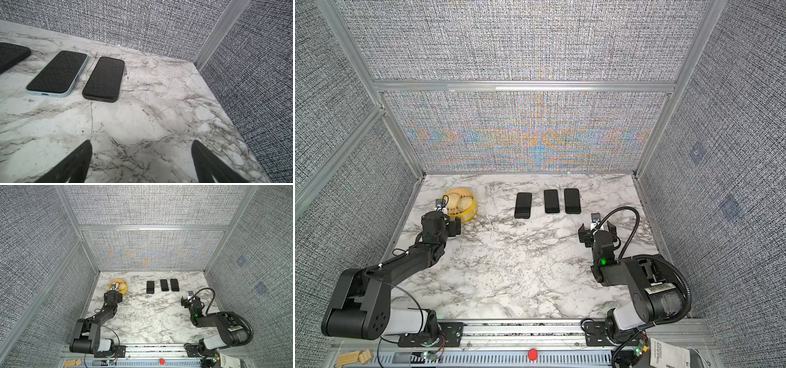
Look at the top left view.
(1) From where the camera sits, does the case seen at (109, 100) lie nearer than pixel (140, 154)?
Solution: No
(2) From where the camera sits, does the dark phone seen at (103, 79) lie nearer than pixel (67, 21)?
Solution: Yes
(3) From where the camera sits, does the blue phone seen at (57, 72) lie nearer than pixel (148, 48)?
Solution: Yes
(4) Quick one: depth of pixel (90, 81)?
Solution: 23.9 cm
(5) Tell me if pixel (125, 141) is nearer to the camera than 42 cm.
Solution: Yes
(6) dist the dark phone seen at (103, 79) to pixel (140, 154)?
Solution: 17.5 cm
